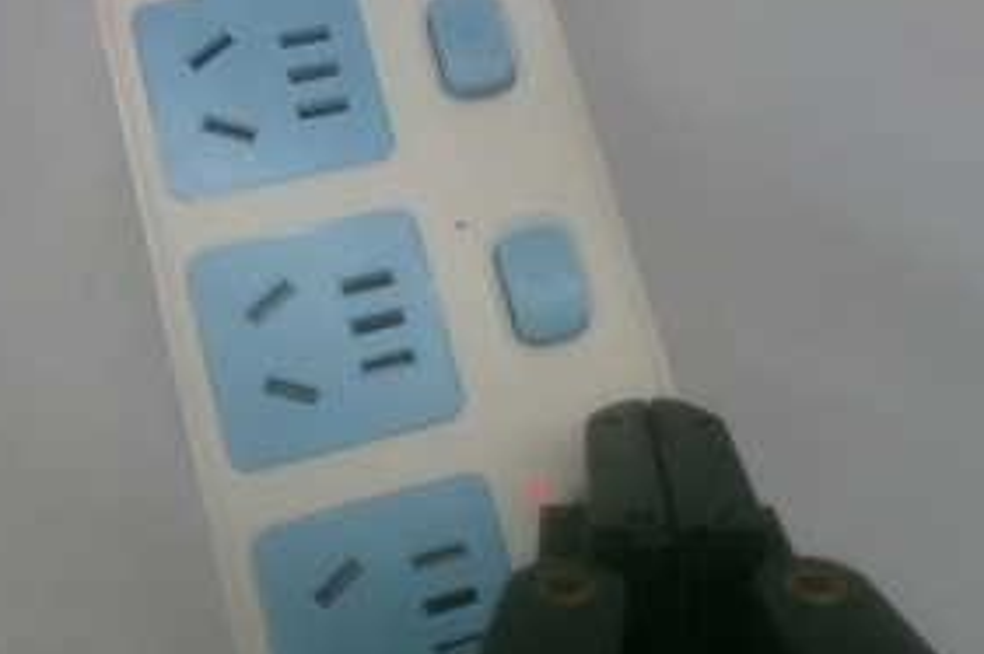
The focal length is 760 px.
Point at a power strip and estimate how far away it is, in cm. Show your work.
Location: (313, 344)
Opposite edges: (176, 364), (631, 264)
Size in the image = sqrt((631 - 176)^2 + (364 - 264)^2) = 466 px
Actual size ≈ 6.8 cm
Depth = focal length * actual size / size in the image = 760 * 6.8 / 466 = 11.1 cm
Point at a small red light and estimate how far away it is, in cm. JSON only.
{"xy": [537, 487], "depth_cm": 10.9}
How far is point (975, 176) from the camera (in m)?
0.161
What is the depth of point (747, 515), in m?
0.078
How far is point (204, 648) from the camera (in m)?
0.128
